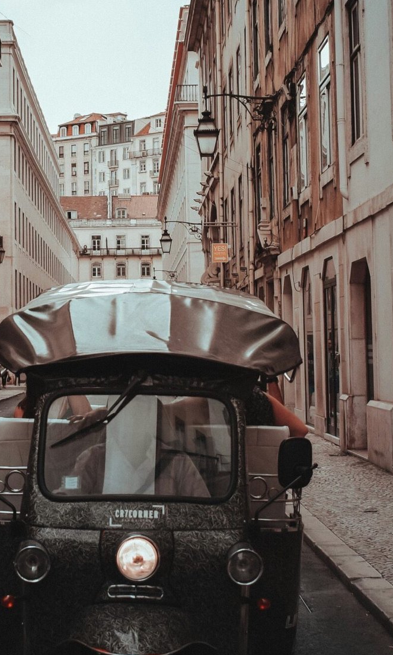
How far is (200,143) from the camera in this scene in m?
30.2

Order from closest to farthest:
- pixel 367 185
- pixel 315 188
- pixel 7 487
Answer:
pixel 7 487 → pixel 367 185 → pixel 315 188

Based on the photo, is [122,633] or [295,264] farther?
[295,264]

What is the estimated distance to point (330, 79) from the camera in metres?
21.5

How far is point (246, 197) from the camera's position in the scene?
36720mm

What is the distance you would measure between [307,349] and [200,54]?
33.9 m

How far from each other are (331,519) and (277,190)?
17478 mm

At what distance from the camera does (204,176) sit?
58.5 meters

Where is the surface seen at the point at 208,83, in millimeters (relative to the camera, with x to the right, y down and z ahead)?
(504, -10151, 51950)

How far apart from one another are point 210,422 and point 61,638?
114 cm

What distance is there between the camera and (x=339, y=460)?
18808 millimetres

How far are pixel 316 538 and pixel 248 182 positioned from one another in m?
25.0

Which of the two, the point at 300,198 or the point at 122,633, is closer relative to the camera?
the point at 122,633

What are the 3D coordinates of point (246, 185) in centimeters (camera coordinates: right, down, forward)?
(146, -410, 3631)

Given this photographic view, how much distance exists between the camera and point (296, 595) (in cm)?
627

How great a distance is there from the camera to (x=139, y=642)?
4.95 meters

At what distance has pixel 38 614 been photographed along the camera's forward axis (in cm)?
524

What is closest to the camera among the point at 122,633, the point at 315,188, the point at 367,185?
the point at 122,633

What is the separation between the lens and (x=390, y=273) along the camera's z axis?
16925 millimetres

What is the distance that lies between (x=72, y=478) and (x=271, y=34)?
25.8 m

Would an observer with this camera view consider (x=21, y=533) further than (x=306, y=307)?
No

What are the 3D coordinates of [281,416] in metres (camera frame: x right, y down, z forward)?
(0.46, 0.47, 6.89)

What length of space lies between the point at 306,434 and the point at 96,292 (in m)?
1.31
